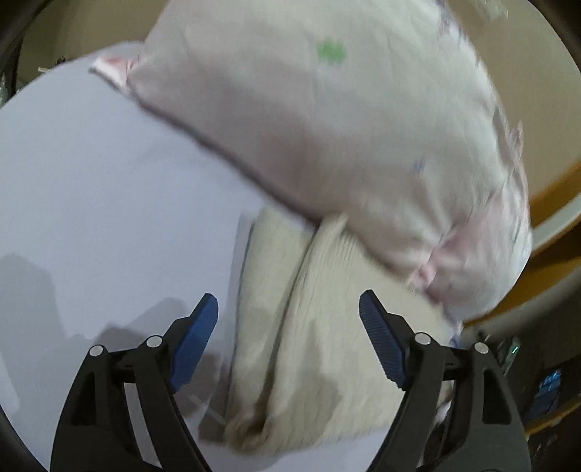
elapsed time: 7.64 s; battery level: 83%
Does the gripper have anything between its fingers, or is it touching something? The gripper's fingers are open with nothing clamped between them, though they are over or near the beige cloth.
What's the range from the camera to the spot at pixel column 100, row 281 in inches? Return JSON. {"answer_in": 3.8}
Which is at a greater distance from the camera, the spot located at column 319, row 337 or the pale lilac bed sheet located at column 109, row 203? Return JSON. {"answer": "spot located at column 319, row 337"}
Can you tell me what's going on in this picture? A gripper with two dark fingers is positioned over a folded beige cloth on a pale bed-like surface, next to a white pillow-like bundle with a floral pattern.
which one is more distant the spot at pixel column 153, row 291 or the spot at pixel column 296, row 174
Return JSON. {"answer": "spot at pixel column 296, row 174"}
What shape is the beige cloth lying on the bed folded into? It is folded into a roughly rectangular shape.
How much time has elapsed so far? 7.64 seconds have elapsed.
